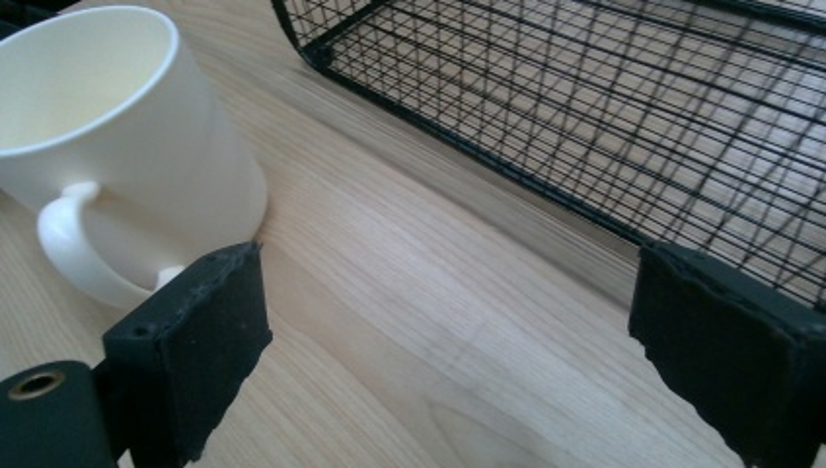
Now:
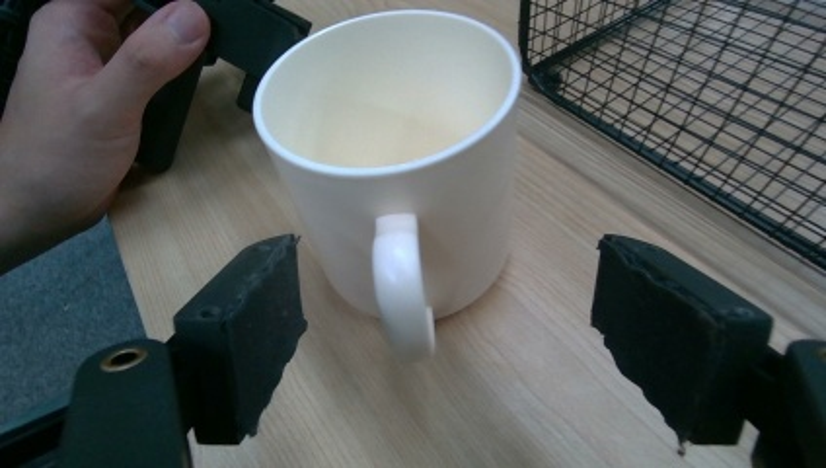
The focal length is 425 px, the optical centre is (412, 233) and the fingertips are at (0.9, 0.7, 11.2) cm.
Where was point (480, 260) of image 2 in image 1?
[215, 217]
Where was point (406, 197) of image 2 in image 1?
[83, 168]
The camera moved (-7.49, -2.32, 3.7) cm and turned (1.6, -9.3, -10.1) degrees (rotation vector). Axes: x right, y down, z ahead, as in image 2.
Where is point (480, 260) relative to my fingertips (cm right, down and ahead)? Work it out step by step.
Match in image 1: (215, 217)
Lens distortion: small
With the camera's turn undone = (215, 217) rotated by (-1.6, 9.3, 10.1) degrees = (298, 203)
Parallax in x = 298 - 480 = -182 px
Pixels from centre = 298 - 412 = -114 px
Depth = (focal length * move right - pixels from centre * move ahead) / parallax = (425 * (-7.49) - (-114) * 3.7) / (-182) = (-3183.25 - (-421.8)) / (-182) = -2761.45 / (-182) = 15.2 cm
Right of the camera = (x - centre x) * depth / focal length = (480 - 412) * 15.2 / 425 = 2.4 cm
Down from the camera = (y - centre y) * depth / focal length = (260 - 233) * 15.2 / 425 = 1.0 cm
From the fingertips = (right, down, depth) - fingertips = (2.4, 1.0, 15.2) - (0.9, 0.7, 11.2) = (1.5, 0.3, 4.0) cm
Is that point where the fingertips would close? no
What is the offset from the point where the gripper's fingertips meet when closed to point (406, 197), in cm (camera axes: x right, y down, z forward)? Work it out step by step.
Match in image 1: (83, 168)
Lens distortion: small
With the camera's turn undone = (83, 168) rotated by (-1.6, 9.3, 10.1) degrees = (196, 141)
Parallax in x = 196 - 406 = -210 px
Pixels from centre = 196 - 412 = -216 px
Depth = (focal length * move right - pixels from centre * move ahead) / parallax = (425 * (-7.49) - (-216) * 3.7) / (-210) = (-3183.25 - (-799.2)) / (-210) = -2384.05 / (-210) = 11.4 cm
Right of the camera = (x - centre x) * depth / focal length = (406 - 412) * 11.4 / 425 = -0.2 cm
Down from the camera = (y - centre y) * depth / focal length = (197 - 233) * 11.4 / 425 = -1.0 cm
From the fingertips = (right, down, depth) - fingertips = (-0.2, -1.0, 11.4) - (0.9, 0.7, 11.2) = (-1.1, -1.7, 0.2) cm
Is that point where the fingertips would close? maybe
